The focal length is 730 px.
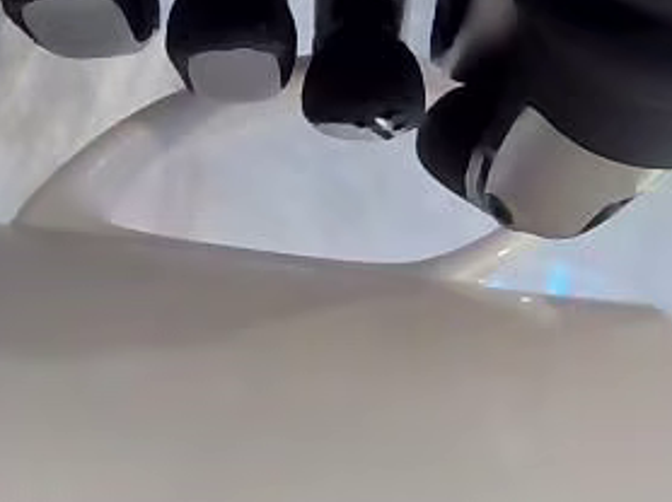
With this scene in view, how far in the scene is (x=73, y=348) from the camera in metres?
0.098

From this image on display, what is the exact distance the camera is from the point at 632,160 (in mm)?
79

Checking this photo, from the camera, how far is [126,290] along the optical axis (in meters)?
0.106

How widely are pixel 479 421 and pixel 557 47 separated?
0.056 m

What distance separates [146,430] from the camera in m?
0.093

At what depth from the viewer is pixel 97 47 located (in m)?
0.101

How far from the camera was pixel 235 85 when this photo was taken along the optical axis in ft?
0.352

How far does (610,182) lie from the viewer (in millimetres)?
86

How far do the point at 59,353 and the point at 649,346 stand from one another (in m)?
0.087

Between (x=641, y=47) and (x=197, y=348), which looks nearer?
(x=641, y=47)

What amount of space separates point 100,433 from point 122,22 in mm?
54

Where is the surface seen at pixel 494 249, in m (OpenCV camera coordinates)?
(0.032, -0.001, 0.150)

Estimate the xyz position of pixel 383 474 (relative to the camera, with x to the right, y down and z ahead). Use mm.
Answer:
(6, 28, 96)

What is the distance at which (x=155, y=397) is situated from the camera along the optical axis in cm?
9.6

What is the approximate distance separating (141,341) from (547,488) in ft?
0.187

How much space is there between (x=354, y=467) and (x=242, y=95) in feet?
0.182

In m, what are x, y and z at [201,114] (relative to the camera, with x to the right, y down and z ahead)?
(-0.026, -0.027, 0.137)

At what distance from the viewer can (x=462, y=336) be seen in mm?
112
